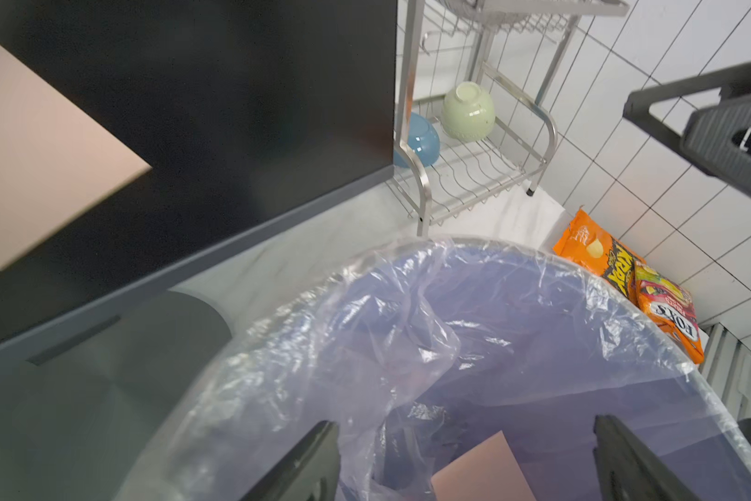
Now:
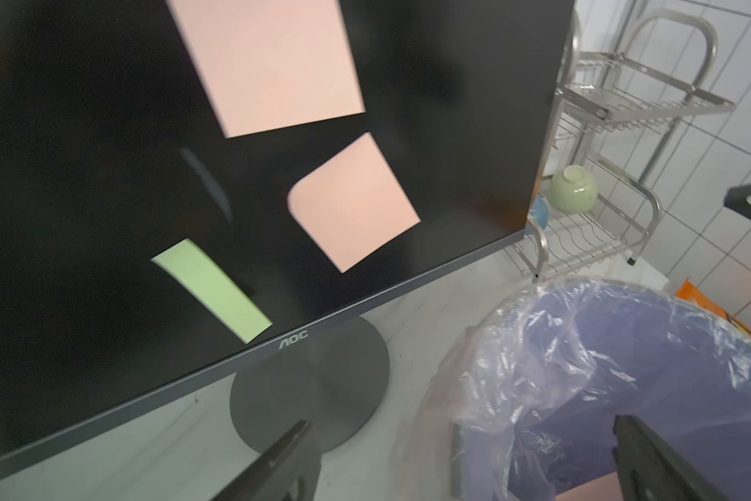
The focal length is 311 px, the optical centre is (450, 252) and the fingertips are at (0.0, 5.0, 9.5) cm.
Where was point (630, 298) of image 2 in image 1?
[492, 260]
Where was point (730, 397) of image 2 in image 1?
[601, 365]
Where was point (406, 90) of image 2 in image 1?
out of view
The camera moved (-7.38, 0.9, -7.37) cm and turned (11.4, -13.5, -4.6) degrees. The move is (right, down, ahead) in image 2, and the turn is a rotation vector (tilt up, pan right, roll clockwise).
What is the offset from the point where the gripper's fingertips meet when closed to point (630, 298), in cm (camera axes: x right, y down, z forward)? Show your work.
In image 1: (492, 260)
Lens distortion: small
Without the rotation = (492, 260) rotated by (-11.4, 13.5, 4.6) degrees = (570, 333)
Shift in x = 570 - 630 = -60 px
Pixels from centre = 570 - 450 = 120 px
Depth = (focal length * move right - pixels from centre * move ahead) / shift = (311 * (-7.38) - 120 * (-7.37)) / (-60) = (-2295.18 - (-884.4)) / (-60) = -1410.78 / (-60) = 23.5 cm
Right of the camera ~ 13.6 cm
Down from the camera ~ 3.3 cm
Offset = (right, down, depth) - fingertips = (13.6, 3.3, 23.5) - (0.0, 5.0, 9.5) = (13.6, -1.7, 14.0) cm
Would the fingertips close on that exact spot? no
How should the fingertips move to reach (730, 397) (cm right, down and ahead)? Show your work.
In image 1: (601, 365)
Lens distortion: small
Without the rotation = (601, 365) rotated by (-11.4, 13.5, 4.6) degrees = (716, 489)
Shift in y = 489 - 397 = 92 px
Pixels from centre = 489 - 252 = 237 px
Depth = (focal length * move down - pixels from centre * move ahead) / shift = (311 * 0.9 - 237 * (-7.37)) / 92 = (279.9 - (-1746.69)) / 92 = 2026.59 / 92 = 22.0 cm
Right of the camera ~ 19.9 cm
Down from the camera ~ 9.6 cm
Offset = (right, down, depth) - fingertips = (19.9, 9.6, 22.0) - (0.0, 5.0, 9.5) = (19.9, 4.6, 12.5) cm
Would the fingertips close on that exact spot? no
